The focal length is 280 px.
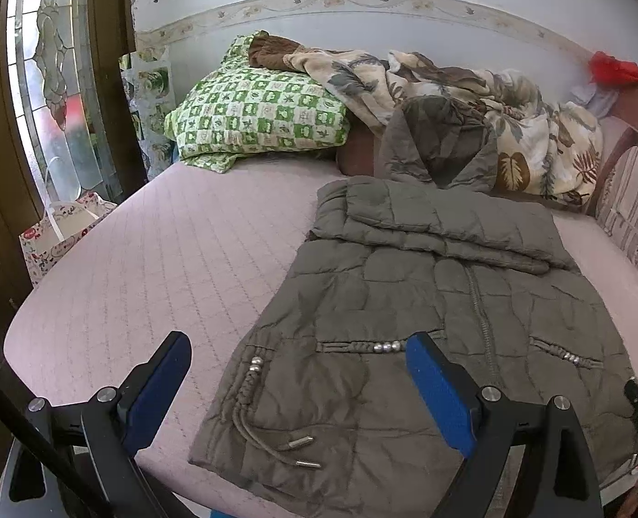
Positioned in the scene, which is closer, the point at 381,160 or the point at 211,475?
the point at 211,475

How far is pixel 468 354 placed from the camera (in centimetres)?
25.4

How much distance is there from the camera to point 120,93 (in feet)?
2.481

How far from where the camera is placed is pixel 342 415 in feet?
0.702

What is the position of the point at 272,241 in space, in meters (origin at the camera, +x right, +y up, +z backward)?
(-0.078, 0.028, -0.470)

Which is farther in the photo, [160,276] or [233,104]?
[233,104]

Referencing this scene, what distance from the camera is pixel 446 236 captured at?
39.1 cm

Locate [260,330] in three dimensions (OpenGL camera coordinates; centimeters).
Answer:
(-6.2, -7.7, -29.1)

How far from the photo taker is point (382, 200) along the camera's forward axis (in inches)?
17.08

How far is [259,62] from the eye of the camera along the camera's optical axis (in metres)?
0.672

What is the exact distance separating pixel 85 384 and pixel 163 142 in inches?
37.68

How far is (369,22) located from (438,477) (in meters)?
1.100

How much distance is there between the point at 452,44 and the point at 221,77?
2.514ft

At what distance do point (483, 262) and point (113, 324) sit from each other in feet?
1.799

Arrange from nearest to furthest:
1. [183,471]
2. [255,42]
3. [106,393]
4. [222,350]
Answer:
[106,393]
[183,471]
[222,350]
[255,42]

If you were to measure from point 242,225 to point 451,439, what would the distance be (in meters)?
0.499

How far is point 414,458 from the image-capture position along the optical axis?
17.7cm

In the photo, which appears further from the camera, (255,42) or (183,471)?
(255,42)

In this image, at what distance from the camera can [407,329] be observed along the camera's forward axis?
0.285 m

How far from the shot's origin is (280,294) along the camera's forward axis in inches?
13.29

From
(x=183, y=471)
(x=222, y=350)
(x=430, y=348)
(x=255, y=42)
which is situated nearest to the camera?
(x=430, y=348)

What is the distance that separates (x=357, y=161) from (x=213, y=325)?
575 millimetres

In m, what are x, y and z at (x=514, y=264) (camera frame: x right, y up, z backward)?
(0.306, -0.010, -0.366)
